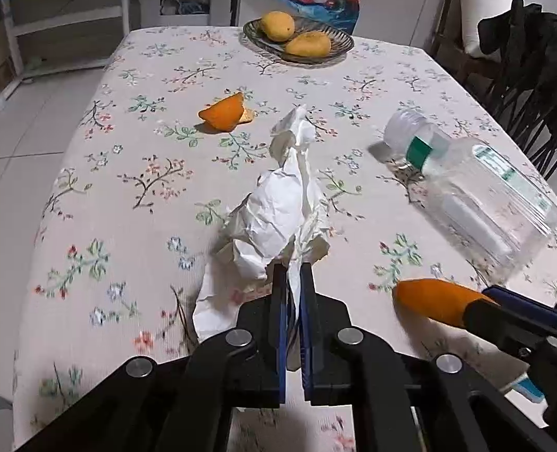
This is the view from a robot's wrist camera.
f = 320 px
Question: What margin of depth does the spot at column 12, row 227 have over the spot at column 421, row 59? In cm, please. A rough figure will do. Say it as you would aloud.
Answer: eighteen centimetres

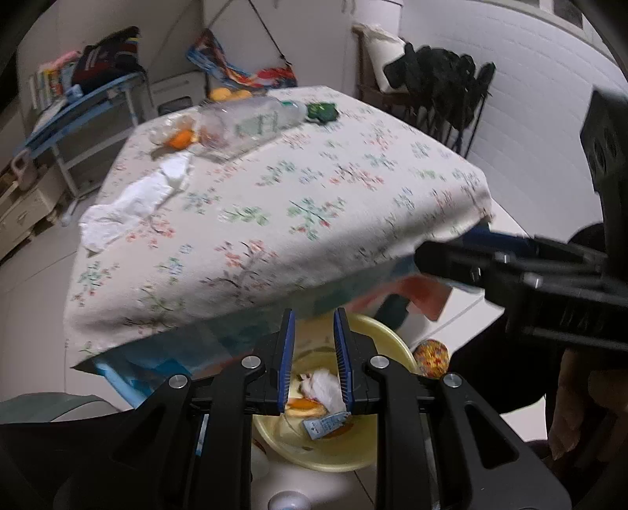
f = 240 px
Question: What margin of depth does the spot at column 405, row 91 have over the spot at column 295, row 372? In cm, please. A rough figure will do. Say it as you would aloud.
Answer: sixty-two centimetres

